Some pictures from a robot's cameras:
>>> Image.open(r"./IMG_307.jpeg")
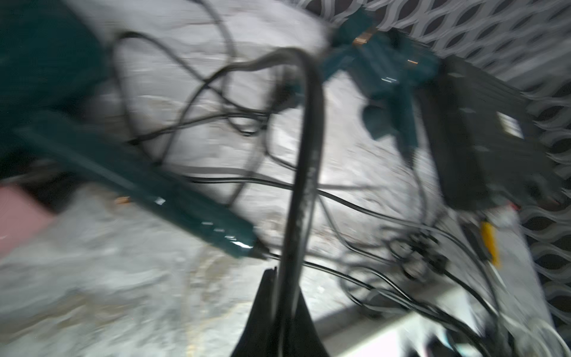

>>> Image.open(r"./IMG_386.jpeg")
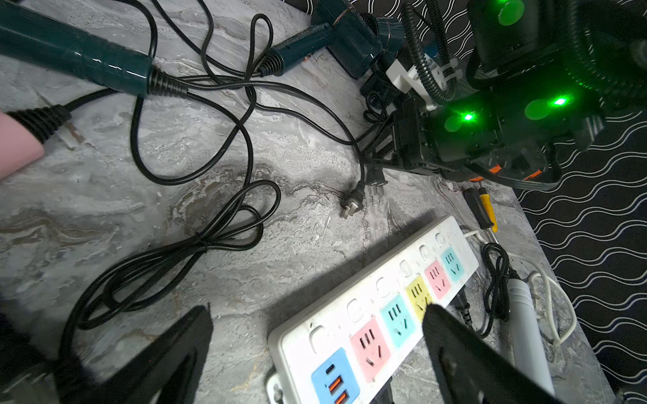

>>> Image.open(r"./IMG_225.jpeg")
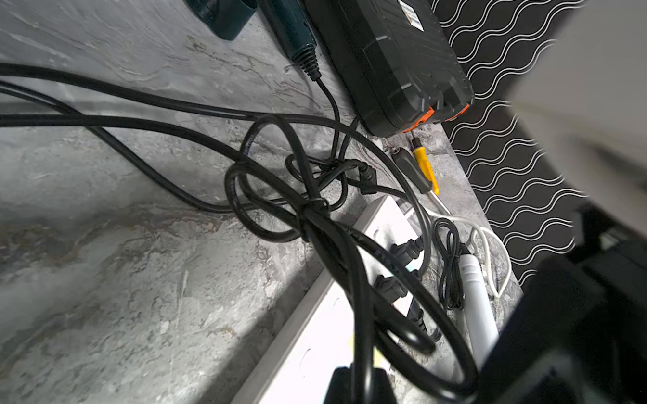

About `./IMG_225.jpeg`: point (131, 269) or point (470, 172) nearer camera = point (131, 269)
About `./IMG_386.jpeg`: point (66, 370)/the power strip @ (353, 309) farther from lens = power strip @ (353, 309)
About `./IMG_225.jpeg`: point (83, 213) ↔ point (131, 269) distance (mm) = 34
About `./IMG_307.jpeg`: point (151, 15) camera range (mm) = 217
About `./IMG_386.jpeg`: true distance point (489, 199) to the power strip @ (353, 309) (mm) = 464
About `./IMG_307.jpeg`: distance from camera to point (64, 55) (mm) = 128
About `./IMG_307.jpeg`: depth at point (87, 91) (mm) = 150
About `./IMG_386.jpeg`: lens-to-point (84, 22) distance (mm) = 209
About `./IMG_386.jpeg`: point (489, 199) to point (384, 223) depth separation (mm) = 193
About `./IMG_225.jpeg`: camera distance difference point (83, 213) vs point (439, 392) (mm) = 89
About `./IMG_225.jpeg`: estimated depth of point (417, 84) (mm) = 375
